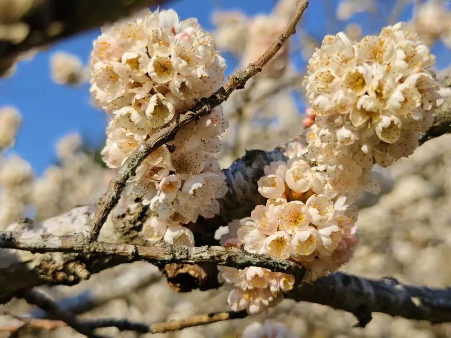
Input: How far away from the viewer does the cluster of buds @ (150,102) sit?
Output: 30.8 cm.
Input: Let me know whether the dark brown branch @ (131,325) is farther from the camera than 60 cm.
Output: No.
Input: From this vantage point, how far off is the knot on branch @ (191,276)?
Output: 36.0 cm.
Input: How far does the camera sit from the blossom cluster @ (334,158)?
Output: 32.2 cm.
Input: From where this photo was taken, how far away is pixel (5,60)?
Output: 20.8 cm.
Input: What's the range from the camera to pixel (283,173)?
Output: 34.1 cm.
